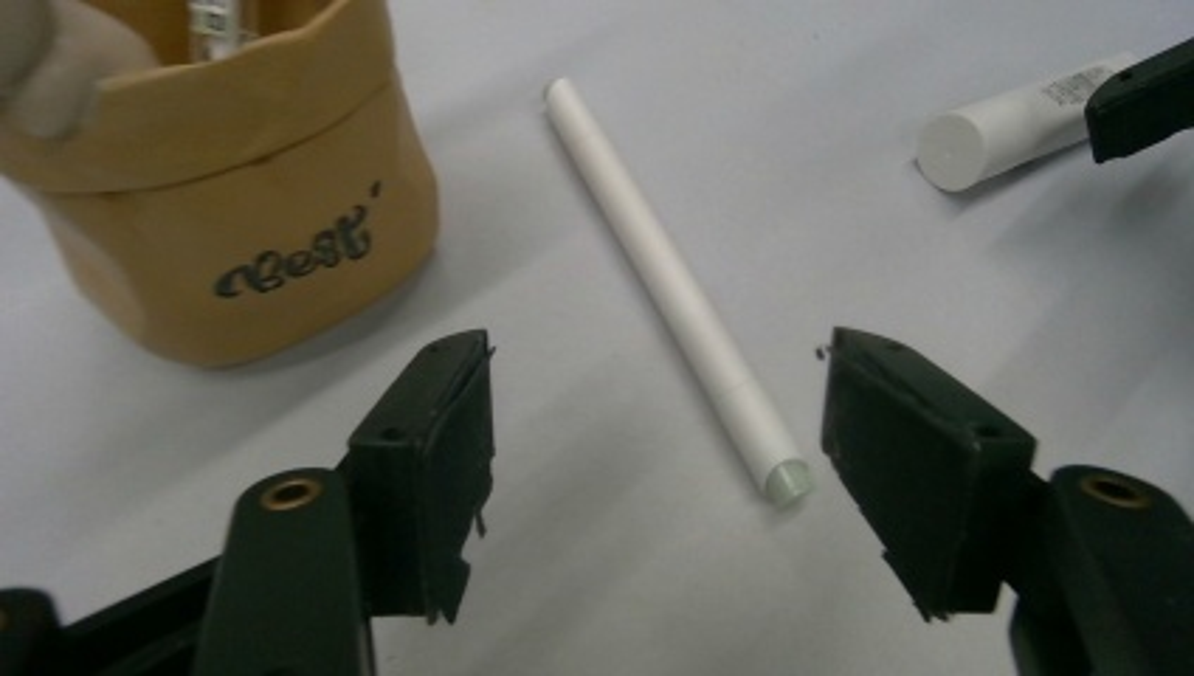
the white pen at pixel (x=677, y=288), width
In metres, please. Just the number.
0.012

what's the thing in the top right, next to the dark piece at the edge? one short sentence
It's a white cylinder with small dark printing on its side.

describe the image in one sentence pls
A robot gripper's dark jaws are over a pale surface with a slim white pen, a tan container and a white cylinder on it.

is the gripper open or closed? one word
Open

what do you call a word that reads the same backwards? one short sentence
It's called a palindrome.

